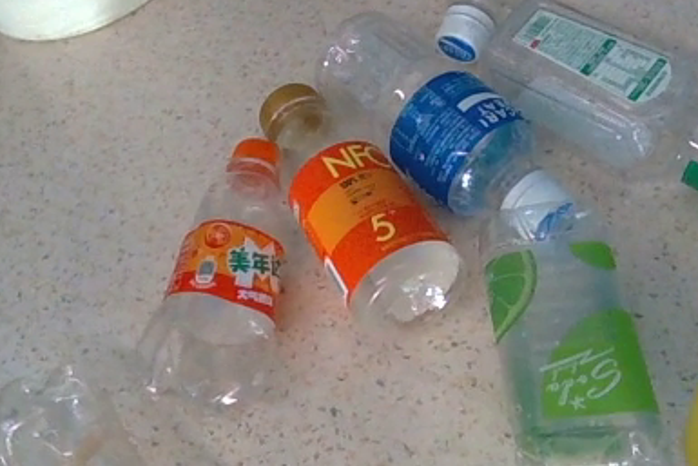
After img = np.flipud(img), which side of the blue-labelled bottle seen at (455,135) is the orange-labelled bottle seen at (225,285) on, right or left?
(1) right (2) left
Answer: 2
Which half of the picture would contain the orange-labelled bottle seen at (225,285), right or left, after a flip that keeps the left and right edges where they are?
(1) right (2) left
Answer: 2
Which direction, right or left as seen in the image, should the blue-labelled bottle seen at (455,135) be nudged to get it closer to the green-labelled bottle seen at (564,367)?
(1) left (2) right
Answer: 2
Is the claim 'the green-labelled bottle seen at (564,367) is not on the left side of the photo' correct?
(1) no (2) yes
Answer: 2
